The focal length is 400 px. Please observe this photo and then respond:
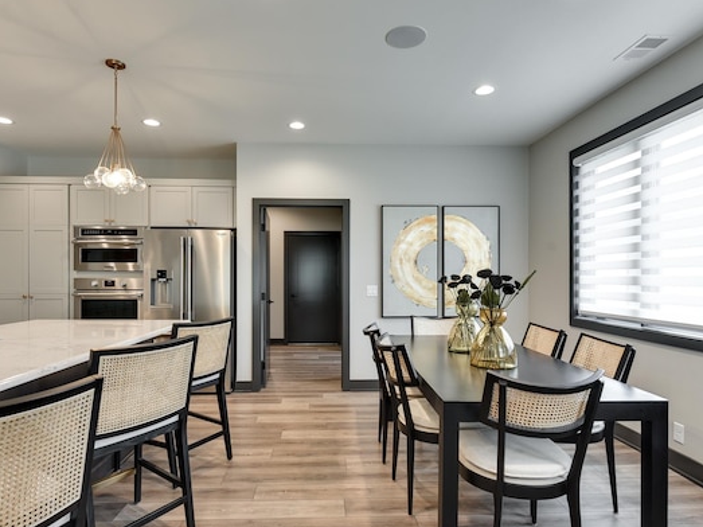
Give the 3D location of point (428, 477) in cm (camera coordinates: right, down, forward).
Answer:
(46, 129, 241)

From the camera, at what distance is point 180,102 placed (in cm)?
322

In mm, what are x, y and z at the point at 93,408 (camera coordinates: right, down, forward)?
(-708, 397, 1073)

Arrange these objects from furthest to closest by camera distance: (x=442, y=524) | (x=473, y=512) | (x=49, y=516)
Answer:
(x=473, y=512)
(x=442, y=524)
(x=49, y=516)

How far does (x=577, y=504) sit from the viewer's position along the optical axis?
1.59 meters

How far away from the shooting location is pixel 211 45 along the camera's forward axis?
2.41 metres

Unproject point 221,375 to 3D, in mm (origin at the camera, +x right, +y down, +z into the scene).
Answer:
(-820, 706, 2483)

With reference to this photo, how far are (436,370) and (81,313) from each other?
385 cm

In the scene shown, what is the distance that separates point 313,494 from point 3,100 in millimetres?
3762

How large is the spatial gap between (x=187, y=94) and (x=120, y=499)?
275cm

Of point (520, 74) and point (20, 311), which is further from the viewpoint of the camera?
point (20, 311)

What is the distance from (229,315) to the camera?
414cm

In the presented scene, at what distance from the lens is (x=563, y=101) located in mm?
3335

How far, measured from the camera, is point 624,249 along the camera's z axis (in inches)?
123

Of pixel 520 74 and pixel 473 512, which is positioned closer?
pixel 473 512

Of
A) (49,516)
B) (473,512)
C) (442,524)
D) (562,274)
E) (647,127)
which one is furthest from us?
(562,274)

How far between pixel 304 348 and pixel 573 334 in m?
4.23

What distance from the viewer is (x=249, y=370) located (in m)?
4.20

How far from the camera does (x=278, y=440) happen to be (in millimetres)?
2940

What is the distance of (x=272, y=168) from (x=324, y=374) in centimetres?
255

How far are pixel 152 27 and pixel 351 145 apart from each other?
2390 mm

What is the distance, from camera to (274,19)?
219 cm

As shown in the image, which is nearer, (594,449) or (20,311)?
(594,449)
